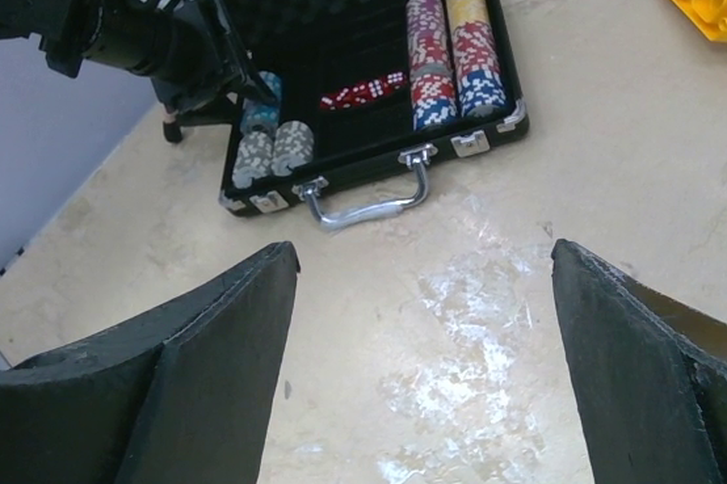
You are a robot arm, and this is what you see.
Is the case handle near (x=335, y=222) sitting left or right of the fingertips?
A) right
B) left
B)
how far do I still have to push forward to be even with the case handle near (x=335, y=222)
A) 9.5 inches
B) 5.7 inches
A)
